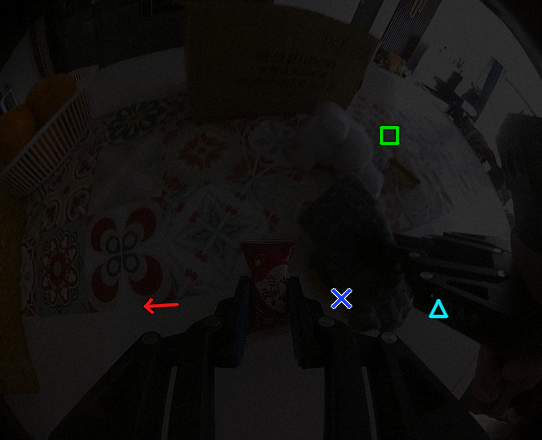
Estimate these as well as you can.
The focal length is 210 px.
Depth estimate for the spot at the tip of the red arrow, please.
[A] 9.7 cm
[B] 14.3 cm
B
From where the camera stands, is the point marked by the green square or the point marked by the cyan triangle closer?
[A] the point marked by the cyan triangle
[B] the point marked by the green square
A
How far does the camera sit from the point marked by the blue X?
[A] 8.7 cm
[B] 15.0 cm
B
